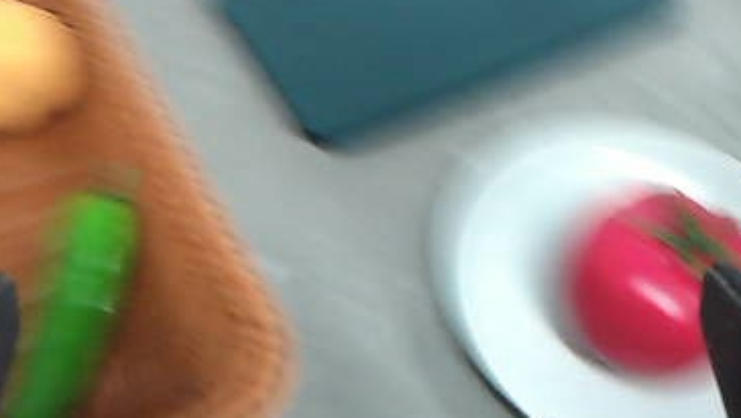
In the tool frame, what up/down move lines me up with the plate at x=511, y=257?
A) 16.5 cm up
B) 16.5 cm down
B)
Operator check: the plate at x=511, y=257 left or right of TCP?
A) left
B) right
B)
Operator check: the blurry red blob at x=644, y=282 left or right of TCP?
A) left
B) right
B)
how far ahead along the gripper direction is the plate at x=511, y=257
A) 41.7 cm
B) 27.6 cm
B)
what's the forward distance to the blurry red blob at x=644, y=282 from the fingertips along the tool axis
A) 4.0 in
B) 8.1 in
B)
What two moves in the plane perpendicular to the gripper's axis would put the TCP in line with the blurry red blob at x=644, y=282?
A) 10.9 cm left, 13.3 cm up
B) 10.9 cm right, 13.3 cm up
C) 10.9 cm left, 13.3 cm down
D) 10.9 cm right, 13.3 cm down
D)
